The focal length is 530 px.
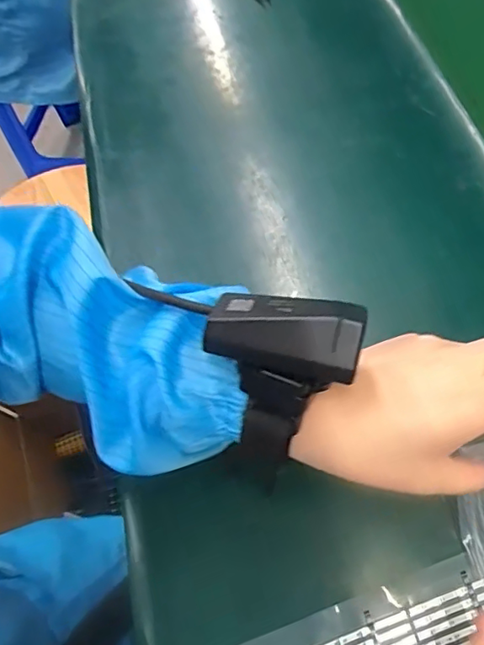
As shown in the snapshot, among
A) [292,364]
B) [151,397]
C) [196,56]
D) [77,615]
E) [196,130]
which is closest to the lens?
[292,364]

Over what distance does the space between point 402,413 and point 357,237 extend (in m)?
0.238

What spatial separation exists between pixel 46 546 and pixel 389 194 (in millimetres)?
423

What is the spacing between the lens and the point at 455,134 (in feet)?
1.497

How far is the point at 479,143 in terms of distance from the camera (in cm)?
44.6

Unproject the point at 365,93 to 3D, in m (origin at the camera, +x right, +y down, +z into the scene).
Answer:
(0.128, -0.227, 0.505)

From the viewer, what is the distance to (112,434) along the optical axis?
0.278 metres

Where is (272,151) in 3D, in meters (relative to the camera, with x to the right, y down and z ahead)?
(0.035, -0.160, 0.497)

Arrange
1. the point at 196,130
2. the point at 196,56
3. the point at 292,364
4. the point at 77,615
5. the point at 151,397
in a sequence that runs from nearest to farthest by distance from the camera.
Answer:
the point at 292,364, the point at 151,397, the point at 77,615, the point at 196,130, the point at 196,56

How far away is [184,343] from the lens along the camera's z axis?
26.5 cm

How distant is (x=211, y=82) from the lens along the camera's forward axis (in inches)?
22.25

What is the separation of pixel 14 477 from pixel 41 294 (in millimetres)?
935

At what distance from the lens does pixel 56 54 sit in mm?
1097

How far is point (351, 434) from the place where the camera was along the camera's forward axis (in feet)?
0.816

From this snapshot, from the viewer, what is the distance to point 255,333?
231mm

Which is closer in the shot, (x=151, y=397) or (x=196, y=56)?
(x=151, y=397)

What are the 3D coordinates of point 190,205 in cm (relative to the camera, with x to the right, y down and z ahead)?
(-3.8, -10.4, 48.8)

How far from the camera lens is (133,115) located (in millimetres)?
557

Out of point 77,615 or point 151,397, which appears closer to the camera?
point 151,397

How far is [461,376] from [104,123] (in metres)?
0.458

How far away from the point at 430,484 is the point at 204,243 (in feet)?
0.978

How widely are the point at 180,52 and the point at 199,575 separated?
51.8 centimetres
